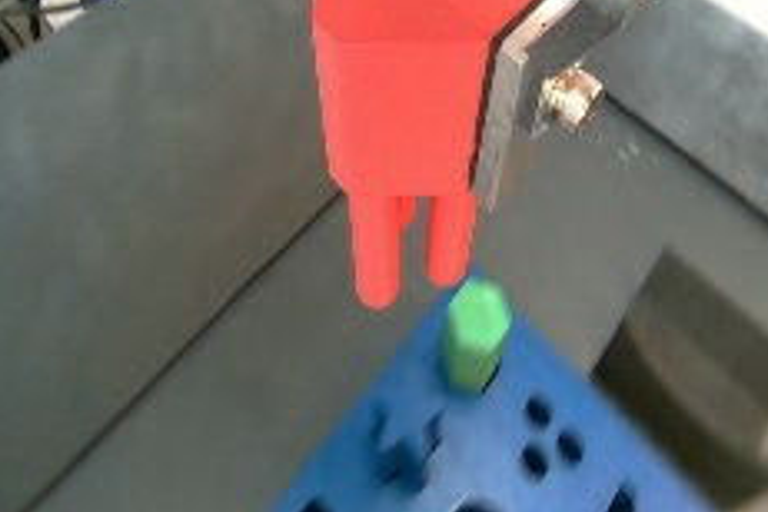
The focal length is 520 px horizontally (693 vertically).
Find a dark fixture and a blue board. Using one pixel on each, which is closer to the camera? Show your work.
Dark fixture: pixel (709, 370), depth ≈ 42.6 cm
Blue board: pixel (503, 487), depth ≈ 34.2 cm
Depths: 34.2 < 42.6
Closer: blue board
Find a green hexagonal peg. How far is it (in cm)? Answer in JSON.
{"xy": [473, 337], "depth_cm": 33.6}
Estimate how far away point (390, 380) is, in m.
0.374
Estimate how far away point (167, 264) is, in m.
0.420
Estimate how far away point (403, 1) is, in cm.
11.7
